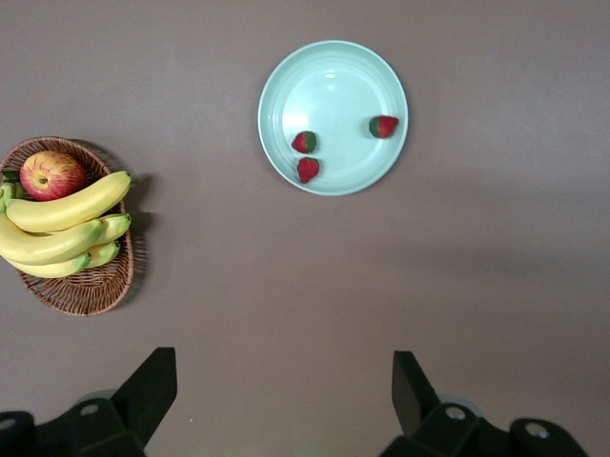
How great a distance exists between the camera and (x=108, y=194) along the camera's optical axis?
497mm

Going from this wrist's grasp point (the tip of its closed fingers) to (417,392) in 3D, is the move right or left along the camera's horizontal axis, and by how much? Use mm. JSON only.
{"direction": "right", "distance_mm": 45}

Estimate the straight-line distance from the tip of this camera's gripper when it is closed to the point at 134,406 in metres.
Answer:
0.066

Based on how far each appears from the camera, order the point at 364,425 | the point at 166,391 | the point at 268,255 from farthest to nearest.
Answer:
the point at 364,425
the point at 268,255
the point at 166,391

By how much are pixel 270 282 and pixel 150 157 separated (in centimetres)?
26.0

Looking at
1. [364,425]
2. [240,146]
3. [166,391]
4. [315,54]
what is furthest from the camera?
[364,425]

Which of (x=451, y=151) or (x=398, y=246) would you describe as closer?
(x=451, y=151)

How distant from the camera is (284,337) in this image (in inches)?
23.50

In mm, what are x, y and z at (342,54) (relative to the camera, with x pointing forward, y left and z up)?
(479, -45, 232)

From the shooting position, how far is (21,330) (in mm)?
644

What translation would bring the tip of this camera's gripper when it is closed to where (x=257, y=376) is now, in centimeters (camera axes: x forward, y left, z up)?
(45.5, 7.4, -18.0)

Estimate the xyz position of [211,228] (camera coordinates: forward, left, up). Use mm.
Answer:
(566, 148, 5)

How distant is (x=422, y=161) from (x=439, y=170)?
0.091 ft

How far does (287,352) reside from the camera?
1.979 ft

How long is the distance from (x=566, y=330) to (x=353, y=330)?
1.049ft

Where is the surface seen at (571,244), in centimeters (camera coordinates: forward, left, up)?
(52.1, -37.5, -1.7)

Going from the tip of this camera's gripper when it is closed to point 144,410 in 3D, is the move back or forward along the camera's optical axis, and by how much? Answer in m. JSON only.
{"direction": "back", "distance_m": 0.042}

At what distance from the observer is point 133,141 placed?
1.787ft

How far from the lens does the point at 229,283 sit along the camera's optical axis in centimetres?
58.4

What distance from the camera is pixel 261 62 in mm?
503

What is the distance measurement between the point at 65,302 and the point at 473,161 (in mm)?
660

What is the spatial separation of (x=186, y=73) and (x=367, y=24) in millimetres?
256

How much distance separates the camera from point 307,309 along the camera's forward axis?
582 mm

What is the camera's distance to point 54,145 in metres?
0.526

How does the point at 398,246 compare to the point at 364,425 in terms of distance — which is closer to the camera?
the point at 398,246

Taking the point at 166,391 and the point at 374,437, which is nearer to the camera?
the point at 166,391

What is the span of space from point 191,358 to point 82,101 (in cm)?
43.6
